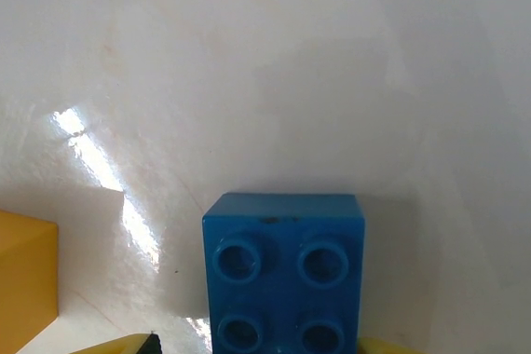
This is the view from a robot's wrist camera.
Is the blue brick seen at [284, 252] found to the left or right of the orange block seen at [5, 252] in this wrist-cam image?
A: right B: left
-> A
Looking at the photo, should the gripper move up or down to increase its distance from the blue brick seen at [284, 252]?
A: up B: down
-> B
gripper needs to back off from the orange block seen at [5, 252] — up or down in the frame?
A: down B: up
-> A
